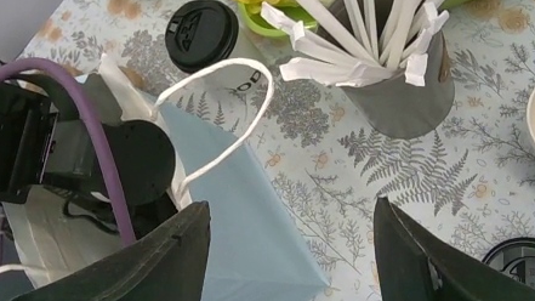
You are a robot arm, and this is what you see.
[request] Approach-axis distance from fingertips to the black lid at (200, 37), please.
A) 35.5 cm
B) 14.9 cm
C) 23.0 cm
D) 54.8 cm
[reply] A
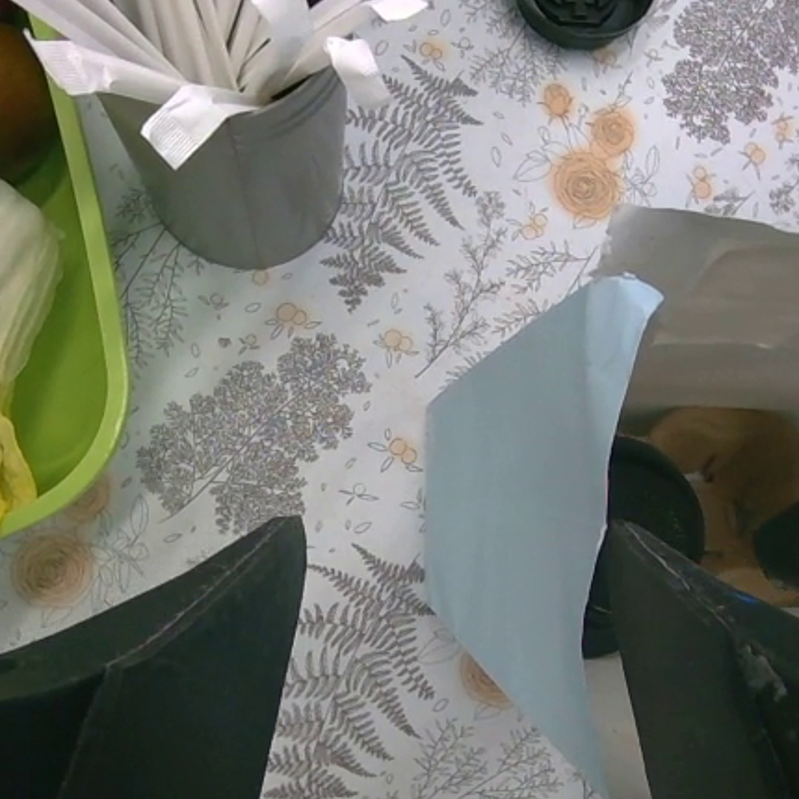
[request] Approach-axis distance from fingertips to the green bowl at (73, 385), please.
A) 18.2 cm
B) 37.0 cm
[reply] A
